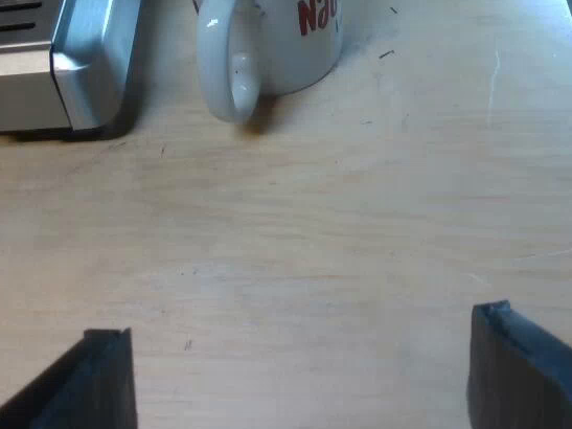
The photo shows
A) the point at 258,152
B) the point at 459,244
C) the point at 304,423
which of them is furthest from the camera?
the point at 258,152

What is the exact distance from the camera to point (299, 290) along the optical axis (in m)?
0.30

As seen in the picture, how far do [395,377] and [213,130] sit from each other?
0.17 meters

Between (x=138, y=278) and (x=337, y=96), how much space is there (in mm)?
151

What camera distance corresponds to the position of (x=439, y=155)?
335mm

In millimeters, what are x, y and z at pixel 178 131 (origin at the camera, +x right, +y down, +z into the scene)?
(-62, -48, 366)

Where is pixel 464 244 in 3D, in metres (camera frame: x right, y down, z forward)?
(0.085, 0.014, 0.306)

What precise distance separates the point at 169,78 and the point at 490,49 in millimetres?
189

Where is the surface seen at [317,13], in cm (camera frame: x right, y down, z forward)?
(1.6, -10.5, 33.4)

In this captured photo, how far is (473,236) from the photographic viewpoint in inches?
12.10

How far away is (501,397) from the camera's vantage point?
0.10 m

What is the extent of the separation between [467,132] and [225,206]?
13.4cm

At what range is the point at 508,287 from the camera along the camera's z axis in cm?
29.1

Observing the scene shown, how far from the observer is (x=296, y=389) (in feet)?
0.91

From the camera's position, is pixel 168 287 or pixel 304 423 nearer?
pixel 304 423

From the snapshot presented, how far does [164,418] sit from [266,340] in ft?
0.18

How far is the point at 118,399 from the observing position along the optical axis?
0.342 ft

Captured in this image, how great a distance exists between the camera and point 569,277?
290 mm

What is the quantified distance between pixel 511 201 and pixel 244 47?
156 millimetres

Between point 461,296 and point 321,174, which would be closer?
point 461,296

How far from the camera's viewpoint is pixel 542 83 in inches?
13.88

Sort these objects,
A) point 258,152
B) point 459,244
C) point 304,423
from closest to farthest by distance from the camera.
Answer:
point 304,423 < point 459,244 < point 258,152

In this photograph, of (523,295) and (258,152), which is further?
(258,152)
